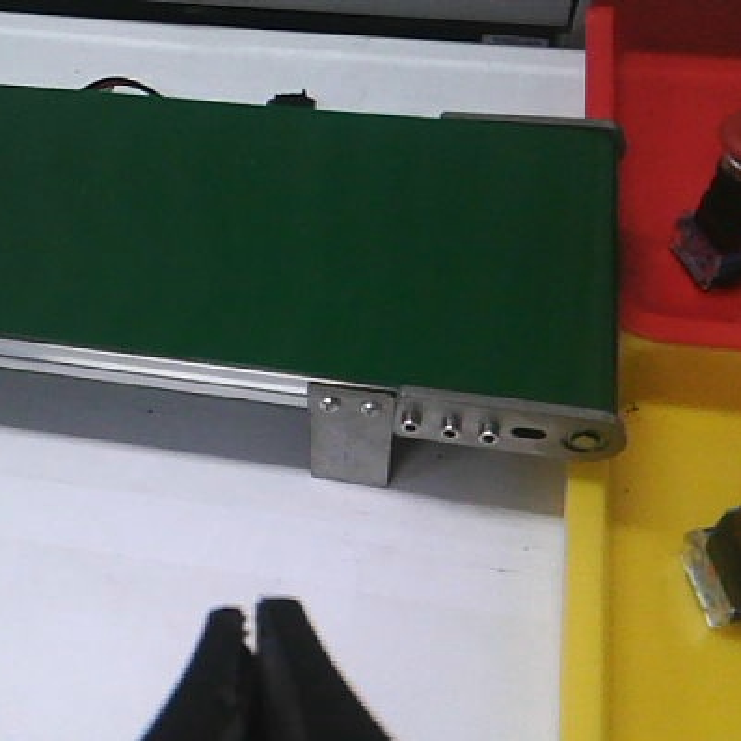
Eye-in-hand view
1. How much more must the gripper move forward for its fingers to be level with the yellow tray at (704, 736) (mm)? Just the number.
171
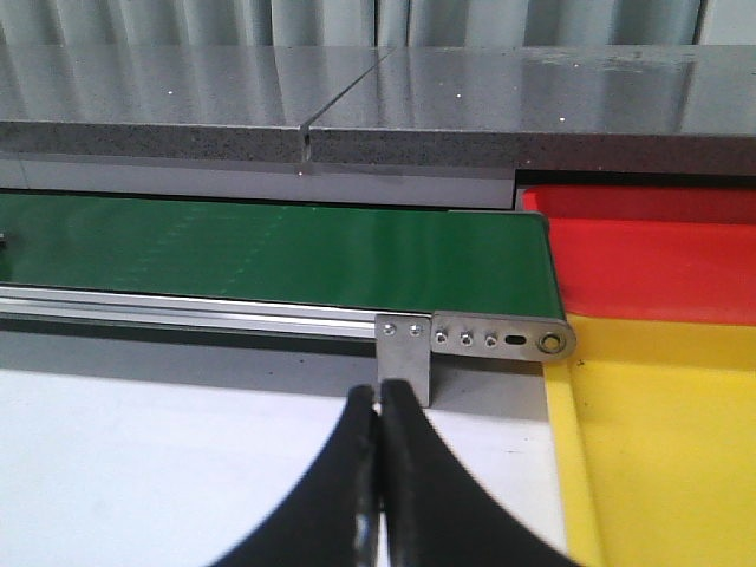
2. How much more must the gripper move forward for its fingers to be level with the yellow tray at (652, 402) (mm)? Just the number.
216
